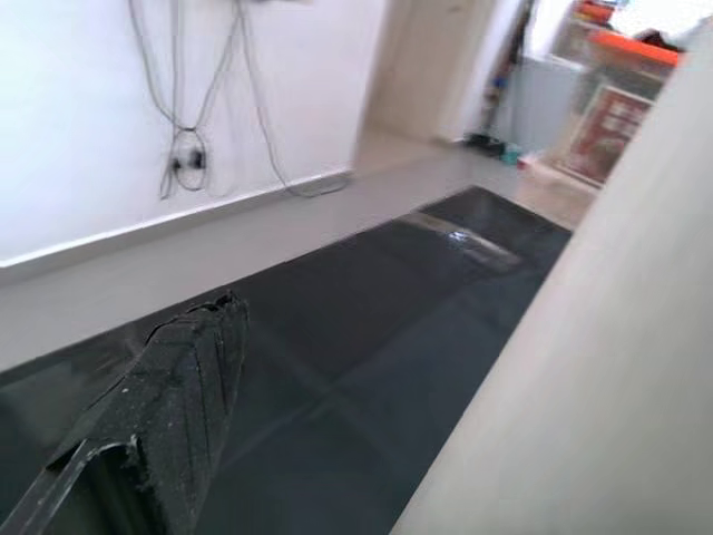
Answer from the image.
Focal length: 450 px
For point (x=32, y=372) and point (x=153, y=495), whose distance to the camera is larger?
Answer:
point (x=32, y=372)
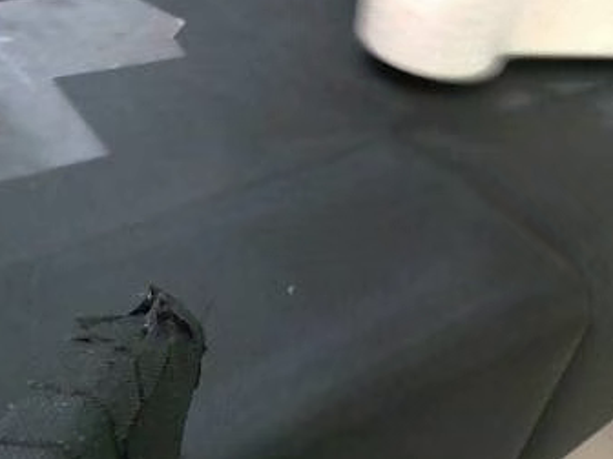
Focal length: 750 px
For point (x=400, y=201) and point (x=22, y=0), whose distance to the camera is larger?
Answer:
point (x=22, y=0)
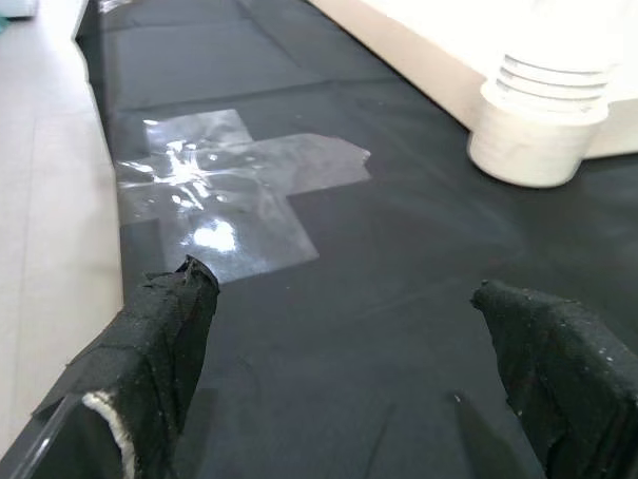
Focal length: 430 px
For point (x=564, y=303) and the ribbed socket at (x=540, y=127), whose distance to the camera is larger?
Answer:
the ribbed socket at (x=540, y=127)
